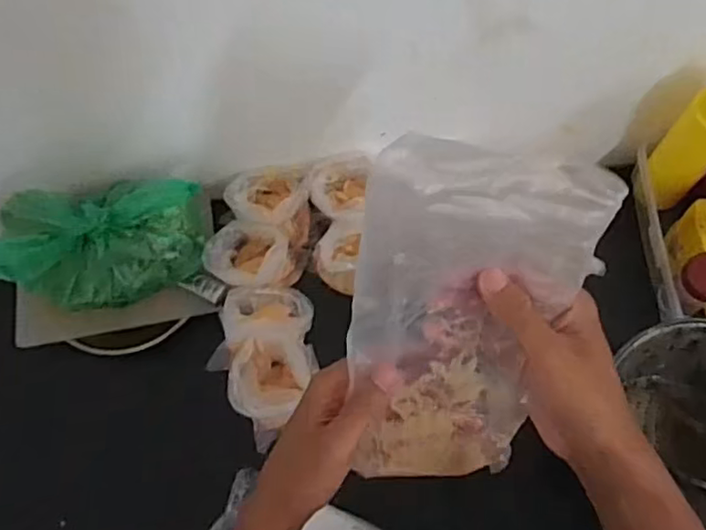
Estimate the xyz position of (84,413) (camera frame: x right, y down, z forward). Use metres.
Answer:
(-0.317, 0.176, 0.767)

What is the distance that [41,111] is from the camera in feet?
2.25

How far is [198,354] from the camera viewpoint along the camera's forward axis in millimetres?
791

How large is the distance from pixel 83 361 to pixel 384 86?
1.586 ft

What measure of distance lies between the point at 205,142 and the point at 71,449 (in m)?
0.39

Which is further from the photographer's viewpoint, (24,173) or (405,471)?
(24,173)

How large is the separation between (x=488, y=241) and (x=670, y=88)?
500 millimetres

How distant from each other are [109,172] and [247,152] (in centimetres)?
16.5

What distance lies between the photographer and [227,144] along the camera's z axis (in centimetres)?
75.1

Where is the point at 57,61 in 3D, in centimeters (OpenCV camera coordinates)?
(-28.8, -20.0, 63.0)

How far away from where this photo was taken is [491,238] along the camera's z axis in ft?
1.13

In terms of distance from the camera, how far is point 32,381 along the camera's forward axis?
2.512 feet

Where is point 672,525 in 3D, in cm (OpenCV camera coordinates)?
(17.9, 14.6, 33.6)

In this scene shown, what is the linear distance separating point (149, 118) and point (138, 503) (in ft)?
1.47

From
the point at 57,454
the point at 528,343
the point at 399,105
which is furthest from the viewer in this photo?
the point at 57,454

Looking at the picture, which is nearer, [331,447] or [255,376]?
[331,447]

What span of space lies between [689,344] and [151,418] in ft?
2.09

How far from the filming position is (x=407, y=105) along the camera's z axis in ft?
2.23

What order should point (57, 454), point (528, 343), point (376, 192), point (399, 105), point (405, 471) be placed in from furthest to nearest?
point (57, 454) > point (399, 105) > point (405, 471) > point (528, 343) > point (376, 192)

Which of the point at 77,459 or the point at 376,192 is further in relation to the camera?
the point at 77,459

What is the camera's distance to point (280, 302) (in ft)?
2.57

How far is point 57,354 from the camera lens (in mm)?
774

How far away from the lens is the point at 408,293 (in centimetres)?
35.6
